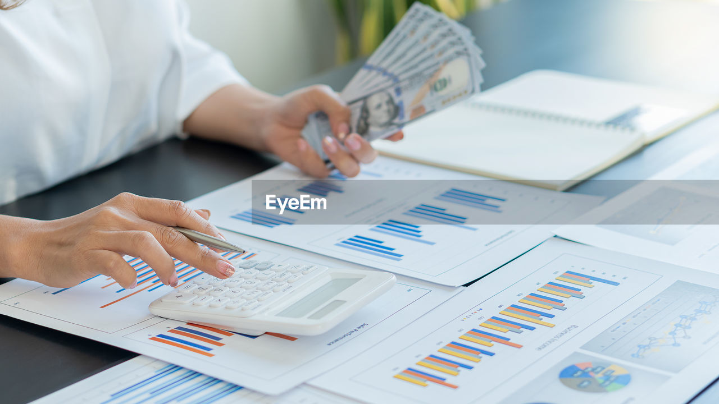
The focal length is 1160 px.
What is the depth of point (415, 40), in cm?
98.4
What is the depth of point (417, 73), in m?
0.972
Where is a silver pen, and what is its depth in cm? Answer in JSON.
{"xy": [209, 240], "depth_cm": 79.0}
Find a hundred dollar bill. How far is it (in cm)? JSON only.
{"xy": [403, 101], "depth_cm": 97.1}
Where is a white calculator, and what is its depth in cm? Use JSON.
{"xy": [274, 298], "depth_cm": 75.1}
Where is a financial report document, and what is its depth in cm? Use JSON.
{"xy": [401, 217], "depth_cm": 90.7}
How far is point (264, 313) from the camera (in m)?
0.739
